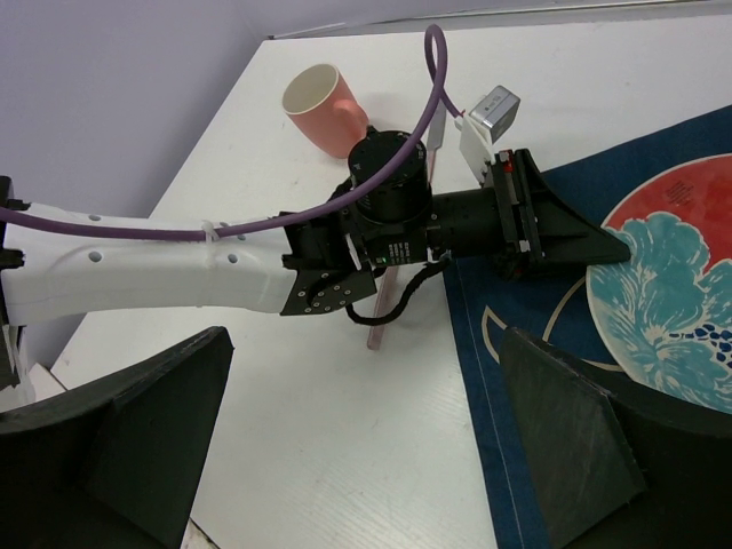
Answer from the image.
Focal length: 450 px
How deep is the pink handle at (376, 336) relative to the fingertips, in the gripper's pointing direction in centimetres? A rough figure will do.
The gripper's remaining advance to be level with the pink handle at (376, 336) is 17 cm.

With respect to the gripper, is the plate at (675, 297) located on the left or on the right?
To center on the plate at (675, 297), the arm must translate right.

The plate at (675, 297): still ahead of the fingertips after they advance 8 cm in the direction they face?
Yes.

